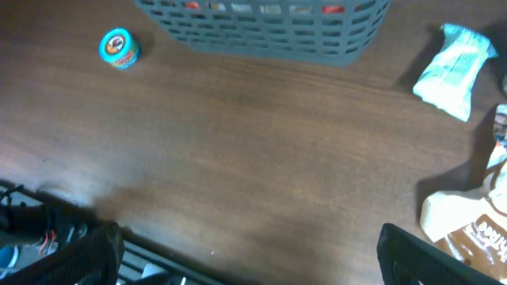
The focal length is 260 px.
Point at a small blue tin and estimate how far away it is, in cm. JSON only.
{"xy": [119, 47], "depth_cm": 50.5}
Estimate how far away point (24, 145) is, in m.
0.542
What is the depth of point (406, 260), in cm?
7.8
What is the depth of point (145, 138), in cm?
47.0
